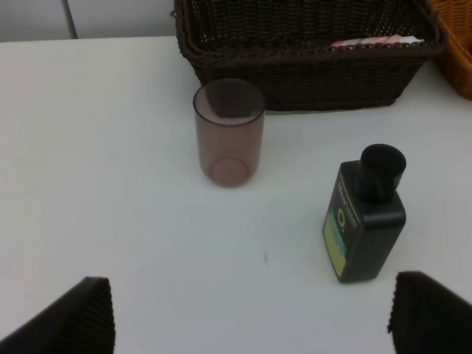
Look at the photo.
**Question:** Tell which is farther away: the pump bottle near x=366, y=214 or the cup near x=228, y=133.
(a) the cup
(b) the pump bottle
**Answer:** a

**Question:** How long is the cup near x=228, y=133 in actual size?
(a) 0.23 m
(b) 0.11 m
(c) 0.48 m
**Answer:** b

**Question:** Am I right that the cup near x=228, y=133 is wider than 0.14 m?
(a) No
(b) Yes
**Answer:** a

